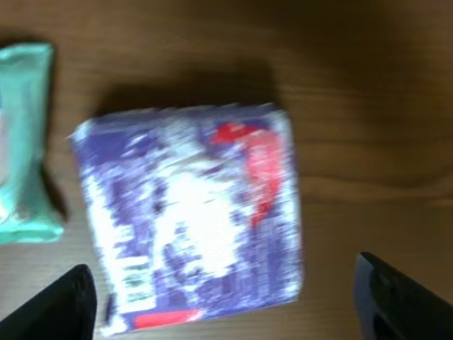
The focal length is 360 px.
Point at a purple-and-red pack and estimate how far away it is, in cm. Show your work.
Position in the image: (187, 171)
Edge pixels: (176, 109), (210, 317)
Span in pixels = sqrt((210 - 176)^2 + (317 - 109)^2) = 211 px
True span ≈ 12.3 cm
Depth = focal length * true span / span in pixels = 360 * 12.3 / 211 = 21.0 cm
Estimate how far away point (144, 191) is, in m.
0.194
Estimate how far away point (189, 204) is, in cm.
19.9
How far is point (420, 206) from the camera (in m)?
0.297
